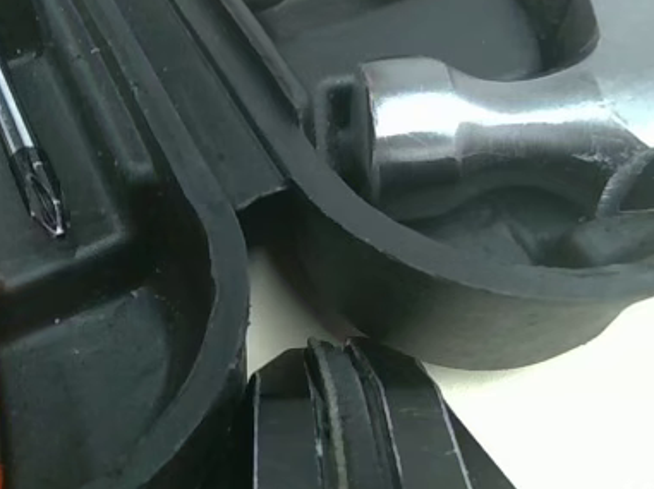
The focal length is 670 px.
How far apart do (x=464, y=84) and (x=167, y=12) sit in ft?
0.167

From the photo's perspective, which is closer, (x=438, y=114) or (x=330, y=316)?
(x=438, y=114)

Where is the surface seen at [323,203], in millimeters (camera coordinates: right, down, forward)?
(-1, -5, 84)

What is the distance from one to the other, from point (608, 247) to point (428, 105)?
0.030 m

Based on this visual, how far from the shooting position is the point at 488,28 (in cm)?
11.5

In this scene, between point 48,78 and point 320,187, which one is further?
point 48,78

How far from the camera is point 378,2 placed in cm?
12.5

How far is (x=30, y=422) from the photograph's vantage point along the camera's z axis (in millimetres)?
94

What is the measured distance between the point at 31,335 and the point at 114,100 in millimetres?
38

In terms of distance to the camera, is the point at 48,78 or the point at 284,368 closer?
the point at 284,368

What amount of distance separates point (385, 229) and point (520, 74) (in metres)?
0.044

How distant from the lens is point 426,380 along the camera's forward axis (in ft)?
0.254

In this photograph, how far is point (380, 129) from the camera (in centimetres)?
8.9

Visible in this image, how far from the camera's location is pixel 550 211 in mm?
95

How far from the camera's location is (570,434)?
9.6cm

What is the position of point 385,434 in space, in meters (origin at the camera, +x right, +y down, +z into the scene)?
(0.006, 0.019, 0.067)

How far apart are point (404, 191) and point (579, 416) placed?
1.65 inches

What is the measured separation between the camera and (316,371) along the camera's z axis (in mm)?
77

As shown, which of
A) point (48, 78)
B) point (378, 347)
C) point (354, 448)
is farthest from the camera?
point (48, 78)

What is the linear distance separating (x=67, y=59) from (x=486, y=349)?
0.078 metres

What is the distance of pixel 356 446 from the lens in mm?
66

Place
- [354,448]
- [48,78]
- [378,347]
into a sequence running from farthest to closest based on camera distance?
[48,78] > [378,347] > [354,448]

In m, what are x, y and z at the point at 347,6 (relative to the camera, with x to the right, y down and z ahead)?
(0.004, -0.043, 0.125)
